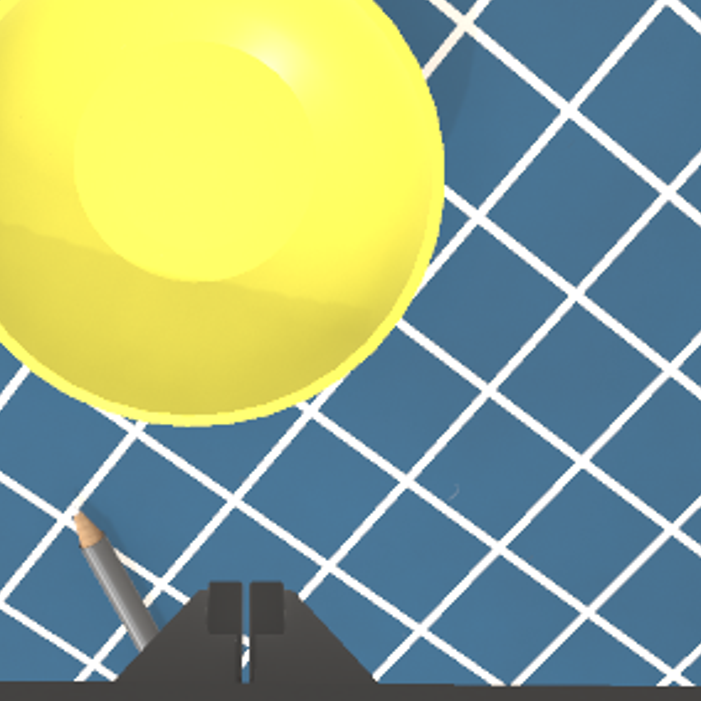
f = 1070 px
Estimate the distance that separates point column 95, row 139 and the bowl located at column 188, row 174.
around 27 mm
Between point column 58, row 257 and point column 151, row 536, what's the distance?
around 96 mm
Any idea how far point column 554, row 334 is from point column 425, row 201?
around 74 mm
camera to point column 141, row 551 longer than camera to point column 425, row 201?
yes
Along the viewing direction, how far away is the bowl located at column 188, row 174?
around 288 mm
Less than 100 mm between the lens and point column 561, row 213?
no
